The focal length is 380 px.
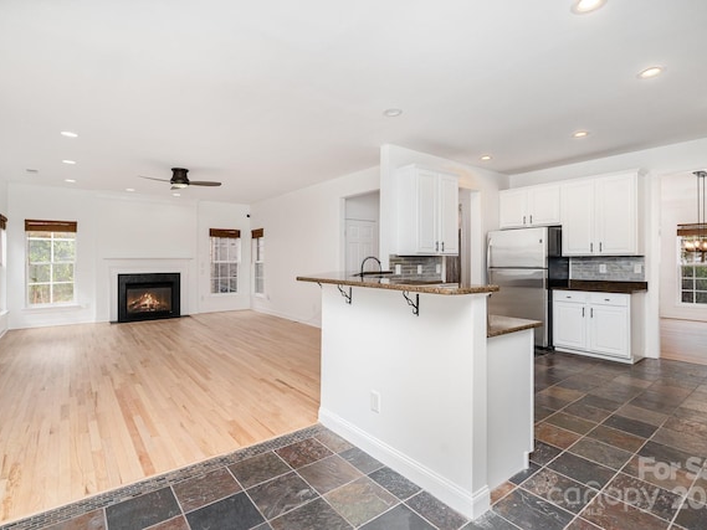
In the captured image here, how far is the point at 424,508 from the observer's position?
191 cm

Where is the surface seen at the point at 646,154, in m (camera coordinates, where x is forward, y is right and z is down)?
(4.51, 3.57, -1.35)

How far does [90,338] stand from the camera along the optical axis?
20.3 ft

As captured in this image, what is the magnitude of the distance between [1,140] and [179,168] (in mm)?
1830

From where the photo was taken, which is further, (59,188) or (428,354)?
(59,188)

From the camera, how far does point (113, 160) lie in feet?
17.0

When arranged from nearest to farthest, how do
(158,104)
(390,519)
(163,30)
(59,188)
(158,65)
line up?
(390,519) < (163,30) < (158,65) < (158,104) < (59,188)

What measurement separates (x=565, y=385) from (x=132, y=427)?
376 centimetres

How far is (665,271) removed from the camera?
8.00 metres

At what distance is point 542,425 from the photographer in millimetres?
2768

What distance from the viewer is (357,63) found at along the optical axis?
2.59 meters

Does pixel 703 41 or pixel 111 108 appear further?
pixel 111 108

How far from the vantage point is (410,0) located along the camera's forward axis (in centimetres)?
193

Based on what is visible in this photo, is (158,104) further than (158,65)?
Yes

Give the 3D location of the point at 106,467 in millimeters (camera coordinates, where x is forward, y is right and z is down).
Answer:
(2373, -1489, 1223)

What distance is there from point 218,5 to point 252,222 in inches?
290

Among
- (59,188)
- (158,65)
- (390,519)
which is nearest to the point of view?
(390,519)

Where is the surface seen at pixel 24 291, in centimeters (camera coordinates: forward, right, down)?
(694, -575, 46)

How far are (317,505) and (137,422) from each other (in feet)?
5.91

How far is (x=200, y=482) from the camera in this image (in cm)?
219

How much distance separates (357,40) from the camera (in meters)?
2.30

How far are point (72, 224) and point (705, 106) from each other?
9.20m

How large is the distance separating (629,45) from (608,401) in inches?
107
